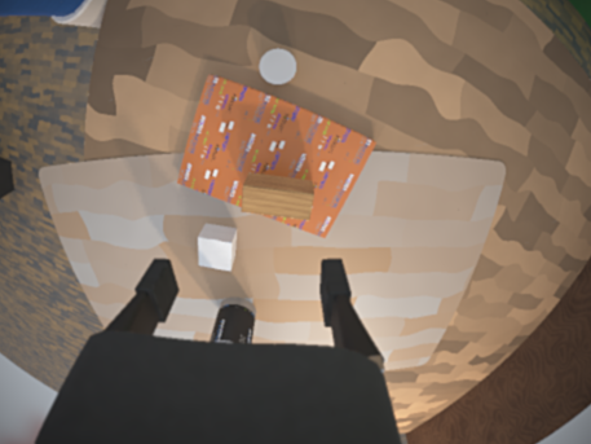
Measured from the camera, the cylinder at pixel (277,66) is 228 mm away.
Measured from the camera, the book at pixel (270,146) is 281 mm away.
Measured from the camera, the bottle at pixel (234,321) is 357 mm away.
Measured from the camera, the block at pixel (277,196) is 267 mm away.
